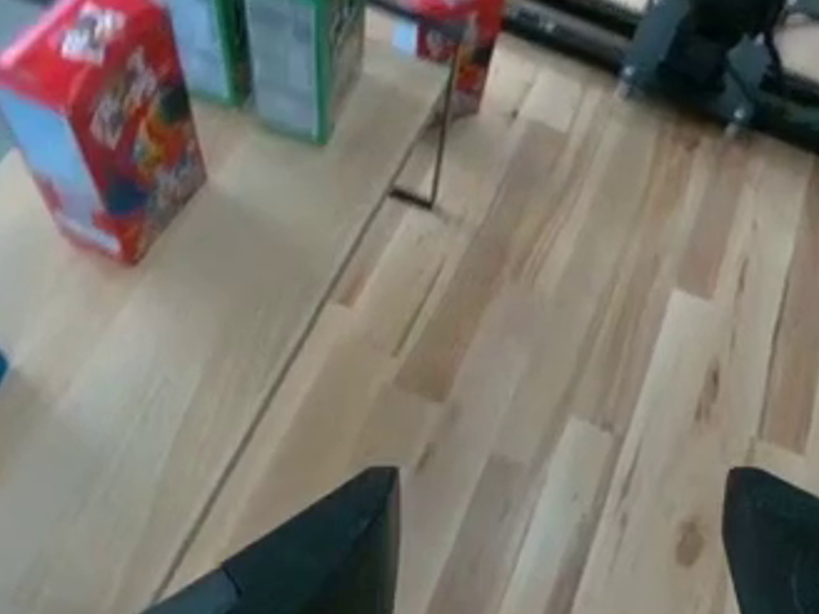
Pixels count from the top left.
Q: Can u tell how long the red box at (x=86, y=76) is
Use centimeters.
A: approximately 11.8cm
Q: 12cm wide hole, the red box at (x=86, y=76) pass or not
A: yes
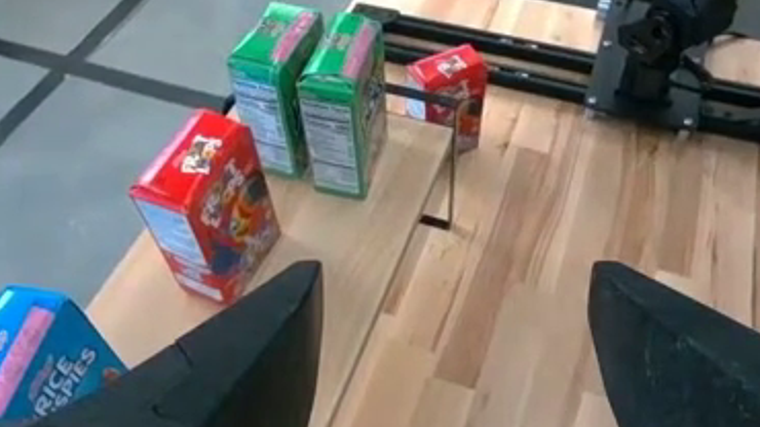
Q: Can u tell how long the green cereal box at (x=344, y=109) is
Use centimeters.
A: approximately 13.6cm
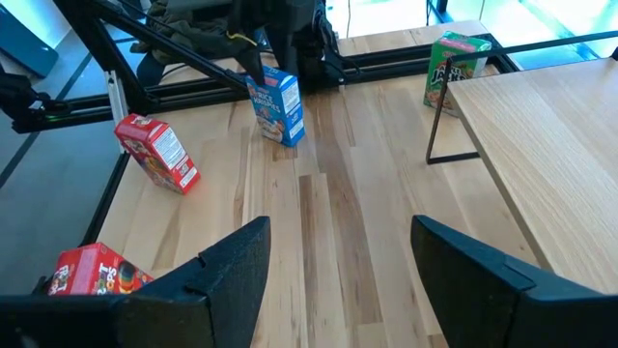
Q: Can u tell how long the blue box at (x=275, y=97) is
Use centimeters.
A: approximately 13.1cm
